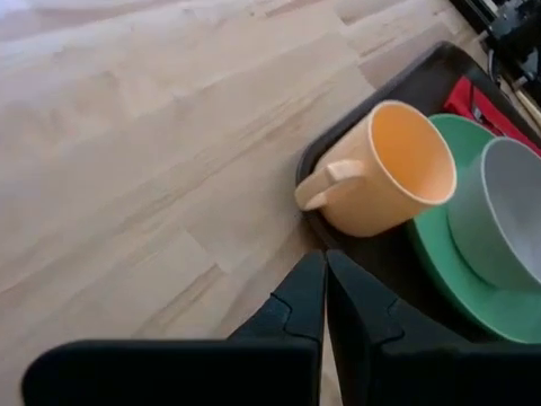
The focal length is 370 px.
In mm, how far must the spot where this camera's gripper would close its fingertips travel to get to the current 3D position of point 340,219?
198

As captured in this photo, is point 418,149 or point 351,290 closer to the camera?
point 351,290

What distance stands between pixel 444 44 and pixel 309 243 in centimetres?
41.5

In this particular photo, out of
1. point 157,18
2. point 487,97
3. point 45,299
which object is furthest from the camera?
point 487,97

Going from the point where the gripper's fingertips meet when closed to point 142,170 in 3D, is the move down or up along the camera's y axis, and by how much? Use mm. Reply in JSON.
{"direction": "up", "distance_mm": 43}

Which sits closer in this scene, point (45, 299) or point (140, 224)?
point (45, 299)

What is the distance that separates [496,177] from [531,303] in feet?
0.478

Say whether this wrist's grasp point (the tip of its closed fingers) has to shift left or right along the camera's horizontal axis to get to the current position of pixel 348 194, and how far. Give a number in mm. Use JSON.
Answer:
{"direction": "right", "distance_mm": 42}

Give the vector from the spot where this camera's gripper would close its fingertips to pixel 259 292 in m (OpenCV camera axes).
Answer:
(-0.025, 0.045, 0.158)

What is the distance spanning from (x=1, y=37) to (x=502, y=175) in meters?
0.487

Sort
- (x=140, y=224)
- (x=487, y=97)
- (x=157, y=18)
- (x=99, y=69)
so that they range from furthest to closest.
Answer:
(x=487, y=97)
(x=157, y=18)
(x=99, y=69)
(x=140, y=224)

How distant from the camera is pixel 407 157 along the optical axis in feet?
1.026

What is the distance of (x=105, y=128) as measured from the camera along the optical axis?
26.7 centimetres

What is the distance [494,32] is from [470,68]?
170 millimetres

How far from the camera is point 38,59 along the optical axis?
26.7cm

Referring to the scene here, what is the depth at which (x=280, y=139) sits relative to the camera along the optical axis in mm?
335

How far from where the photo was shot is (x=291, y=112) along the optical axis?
35.5 centimetres

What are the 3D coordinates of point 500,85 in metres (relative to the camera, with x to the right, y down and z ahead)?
(0.401, -0.205, 0.606)

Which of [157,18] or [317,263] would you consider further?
[157,18]

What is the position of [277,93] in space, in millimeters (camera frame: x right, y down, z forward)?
(8, -107, 358)

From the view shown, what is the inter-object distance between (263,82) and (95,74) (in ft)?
0.478

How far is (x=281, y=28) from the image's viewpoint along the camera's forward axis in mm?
400

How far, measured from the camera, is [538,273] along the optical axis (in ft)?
1.210

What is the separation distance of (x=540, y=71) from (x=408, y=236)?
1.783ft

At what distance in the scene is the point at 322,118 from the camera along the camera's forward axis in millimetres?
371

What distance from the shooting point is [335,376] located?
0.863ft

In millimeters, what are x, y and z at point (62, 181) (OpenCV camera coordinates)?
(-132, -14, 240)
